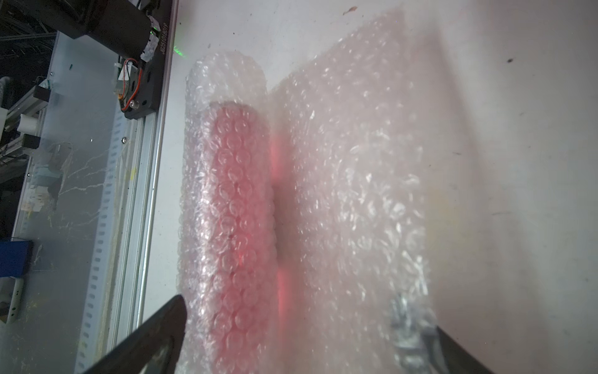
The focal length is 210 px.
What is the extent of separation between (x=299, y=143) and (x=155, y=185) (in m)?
0.197

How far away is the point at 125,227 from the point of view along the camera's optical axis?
271 millimetres

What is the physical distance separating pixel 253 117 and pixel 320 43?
8.8 cm

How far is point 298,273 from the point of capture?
15.2 cm

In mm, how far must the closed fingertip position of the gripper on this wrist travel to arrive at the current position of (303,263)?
57

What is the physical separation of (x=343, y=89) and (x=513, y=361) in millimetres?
168

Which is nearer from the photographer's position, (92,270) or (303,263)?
(303,263)

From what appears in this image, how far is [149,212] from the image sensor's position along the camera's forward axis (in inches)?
9.91

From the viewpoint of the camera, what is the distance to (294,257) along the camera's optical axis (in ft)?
0.508

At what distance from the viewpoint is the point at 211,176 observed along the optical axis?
0.421ft

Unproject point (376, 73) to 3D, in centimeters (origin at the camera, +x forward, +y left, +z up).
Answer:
(14.6, -6.0, 7.4)

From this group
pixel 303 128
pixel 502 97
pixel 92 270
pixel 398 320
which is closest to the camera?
pixel 398 320

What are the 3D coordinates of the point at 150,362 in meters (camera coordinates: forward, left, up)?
(0.069, 0.047, -0.054)

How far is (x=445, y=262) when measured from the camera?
115mm

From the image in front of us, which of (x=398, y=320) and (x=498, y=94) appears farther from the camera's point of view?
(x=498, y=94)

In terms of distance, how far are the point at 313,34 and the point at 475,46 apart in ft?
0.376

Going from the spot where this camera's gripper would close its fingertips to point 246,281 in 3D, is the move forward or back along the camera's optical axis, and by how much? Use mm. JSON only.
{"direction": "forward", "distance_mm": 26}

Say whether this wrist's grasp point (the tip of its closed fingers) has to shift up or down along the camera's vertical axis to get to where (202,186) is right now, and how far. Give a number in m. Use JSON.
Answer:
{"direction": "up", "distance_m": 0.051}

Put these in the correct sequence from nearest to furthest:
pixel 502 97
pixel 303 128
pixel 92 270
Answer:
pixel 502 97 → pixel 303 128 → pixel 92 270

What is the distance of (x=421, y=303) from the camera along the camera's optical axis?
11.7 centimetres

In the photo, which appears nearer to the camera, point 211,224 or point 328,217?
point 211,224

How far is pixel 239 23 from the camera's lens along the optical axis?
23.0 centimetres

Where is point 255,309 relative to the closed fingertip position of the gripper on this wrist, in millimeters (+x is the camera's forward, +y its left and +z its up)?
(26, 21, -15)

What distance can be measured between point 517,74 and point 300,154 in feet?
0.426

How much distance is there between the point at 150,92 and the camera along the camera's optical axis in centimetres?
27.6

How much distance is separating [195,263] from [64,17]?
0.308m

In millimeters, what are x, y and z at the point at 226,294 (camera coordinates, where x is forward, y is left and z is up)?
(116, 35, -55)
